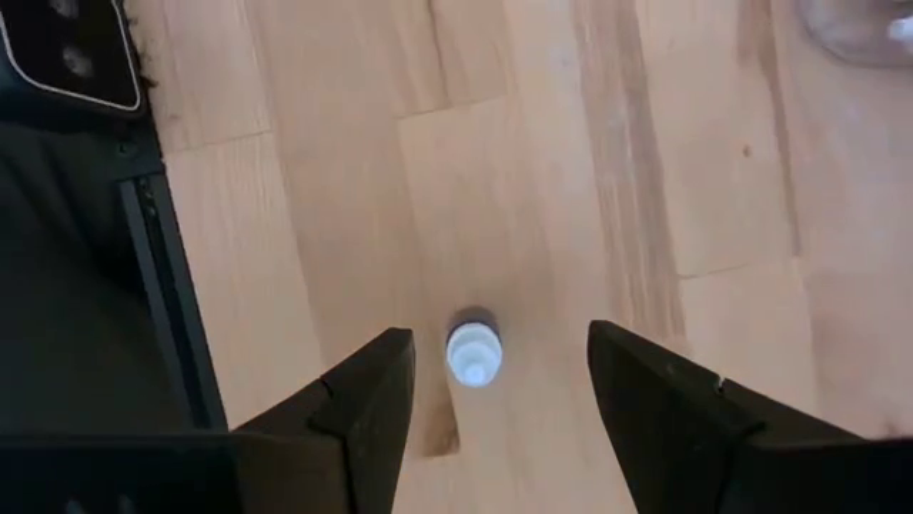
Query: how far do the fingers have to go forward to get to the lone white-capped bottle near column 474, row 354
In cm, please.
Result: 3.1cm
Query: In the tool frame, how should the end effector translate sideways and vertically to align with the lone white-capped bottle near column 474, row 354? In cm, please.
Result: 0.6cm to the left; 2.4cm down
